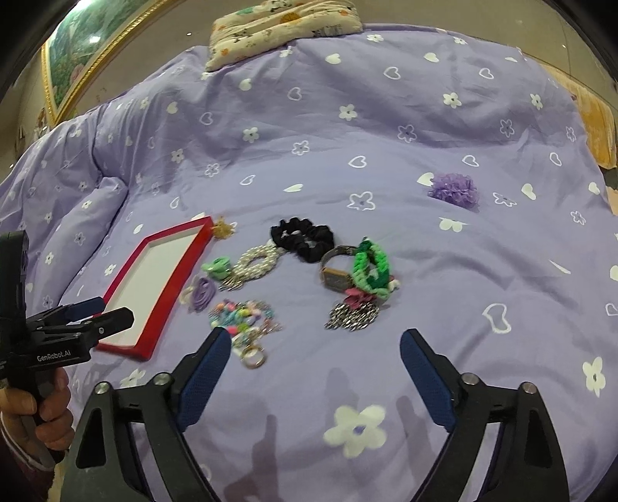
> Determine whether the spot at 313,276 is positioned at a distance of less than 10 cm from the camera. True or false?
False
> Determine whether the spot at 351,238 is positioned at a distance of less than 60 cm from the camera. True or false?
True
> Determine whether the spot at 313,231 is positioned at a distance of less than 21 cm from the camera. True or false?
False
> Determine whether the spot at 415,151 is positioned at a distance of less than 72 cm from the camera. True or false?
True
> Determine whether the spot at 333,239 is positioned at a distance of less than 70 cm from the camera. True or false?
True
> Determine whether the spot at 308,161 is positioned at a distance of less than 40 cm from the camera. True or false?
False
